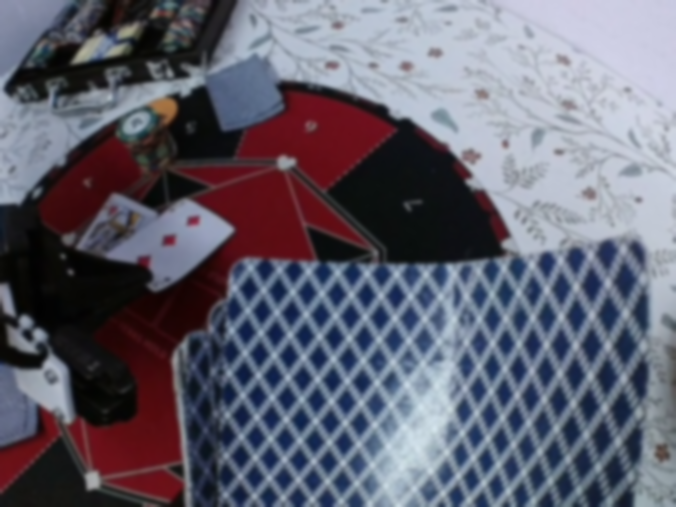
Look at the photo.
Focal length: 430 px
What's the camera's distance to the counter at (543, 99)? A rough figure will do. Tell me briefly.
Depth: 37cm.

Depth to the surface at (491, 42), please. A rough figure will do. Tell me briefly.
Maybe 41cm.

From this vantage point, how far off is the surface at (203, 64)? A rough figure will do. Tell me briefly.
Around 41cm.

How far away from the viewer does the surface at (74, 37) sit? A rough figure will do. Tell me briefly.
About 44cm from the camera.

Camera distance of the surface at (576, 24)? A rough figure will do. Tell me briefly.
About 38cm from the camera.

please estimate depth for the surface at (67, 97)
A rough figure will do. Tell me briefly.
About 43cm from the camera.

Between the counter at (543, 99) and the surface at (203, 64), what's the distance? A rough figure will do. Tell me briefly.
Close to 35cm.

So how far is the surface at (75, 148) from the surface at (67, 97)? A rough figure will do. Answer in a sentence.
I get 11cm.

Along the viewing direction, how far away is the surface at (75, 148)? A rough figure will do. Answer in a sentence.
It's 39cm away.

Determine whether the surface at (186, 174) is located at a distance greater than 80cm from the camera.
no

